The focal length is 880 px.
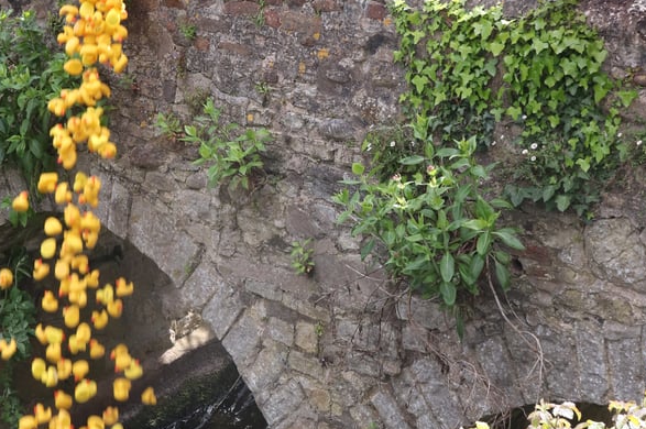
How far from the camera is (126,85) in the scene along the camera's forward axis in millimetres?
3906

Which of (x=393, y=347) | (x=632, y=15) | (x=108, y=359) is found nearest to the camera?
(x=632, y=15)

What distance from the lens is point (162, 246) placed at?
3.96 m

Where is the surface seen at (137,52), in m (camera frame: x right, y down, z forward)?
(-0.82, -0.72, 3.87)

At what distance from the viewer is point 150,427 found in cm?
627

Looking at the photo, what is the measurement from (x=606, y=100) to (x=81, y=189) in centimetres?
222

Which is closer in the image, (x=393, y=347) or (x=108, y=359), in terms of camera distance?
(x=393, y=347)

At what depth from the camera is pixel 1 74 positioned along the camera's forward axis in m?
3.99

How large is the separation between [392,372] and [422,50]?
123cm

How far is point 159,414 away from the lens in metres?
6.38

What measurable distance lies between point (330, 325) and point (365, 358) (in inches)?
8.1

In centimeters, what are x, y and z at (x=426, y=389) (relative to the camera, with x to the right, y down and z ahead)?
(39, 66, 333)

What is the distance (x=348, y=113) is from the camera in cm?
336

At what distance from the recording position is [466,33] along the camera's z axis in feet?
9.86

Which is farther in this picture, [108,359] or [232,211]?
[108,359]

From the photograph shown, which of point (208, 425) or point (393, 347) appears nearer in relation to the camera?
point (393, 347)

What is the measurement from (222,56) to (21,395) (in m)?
2.98

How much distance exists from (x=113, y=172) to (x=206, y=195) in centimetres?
54

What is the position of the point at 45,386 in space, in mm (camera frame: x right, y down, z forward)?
(-1779, 1105, 5637)

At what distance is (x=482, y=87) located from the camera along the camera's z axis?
119 inches

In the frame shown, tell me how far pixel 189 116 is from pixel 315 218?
735 mm

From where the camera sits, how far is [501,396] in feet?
10.4

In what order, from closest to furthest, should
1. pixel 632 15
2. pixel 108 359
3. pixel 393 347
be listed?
pixel 632 15, pixel 393 347, pixel 108 359
